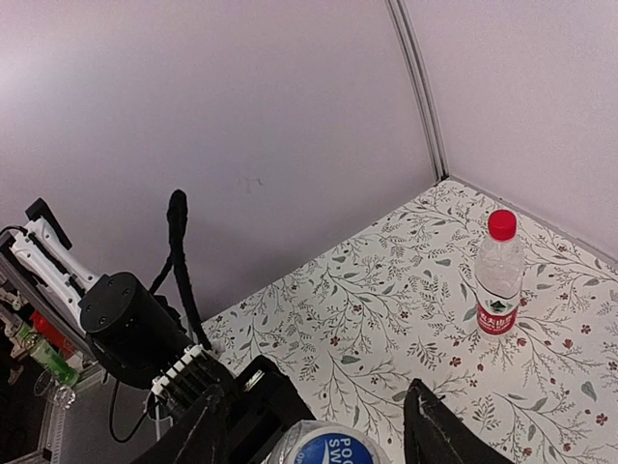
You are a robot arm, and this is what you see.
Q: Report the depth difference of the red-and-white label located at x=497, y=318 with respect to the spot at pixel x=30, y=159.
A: approximately -10.6cm
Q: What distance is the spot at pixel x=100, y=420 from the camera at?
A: approximately 55.4cm
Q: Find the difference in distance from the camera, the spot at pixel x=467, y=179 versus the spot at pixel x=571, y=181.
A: approximately 30.1cm
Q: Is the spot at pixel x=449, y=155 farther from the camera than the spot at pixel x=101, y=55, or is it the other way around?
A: the spot at pixel x=449, y=155
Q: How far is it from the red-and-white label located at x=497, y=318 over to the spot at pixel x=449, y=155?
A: approximately 51.7cm
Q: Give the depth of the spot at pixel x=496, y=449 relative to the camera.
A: approximately 30.0cm
